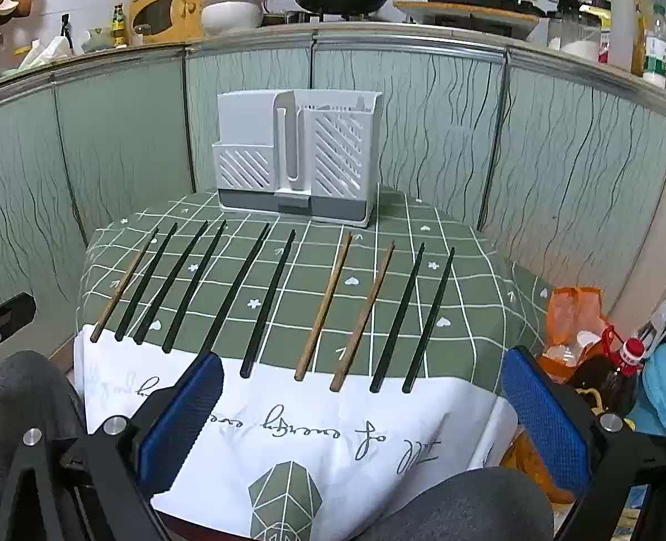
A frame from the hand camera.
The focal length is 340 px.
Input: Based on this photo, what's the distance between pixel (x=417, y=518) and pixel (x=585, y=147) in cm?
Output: 73.5
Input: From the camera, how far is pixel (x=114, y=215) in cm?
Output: 81.3
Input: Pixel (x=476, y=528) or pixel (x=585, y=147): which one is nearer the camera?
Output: pixel (x=476, y=528)
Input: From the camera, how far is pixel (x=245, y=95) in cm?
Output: 43.6
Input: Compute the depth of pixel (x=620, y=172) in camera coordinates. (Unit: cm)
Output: 53.1
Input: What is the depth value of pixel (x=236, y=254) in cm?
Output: 42.1
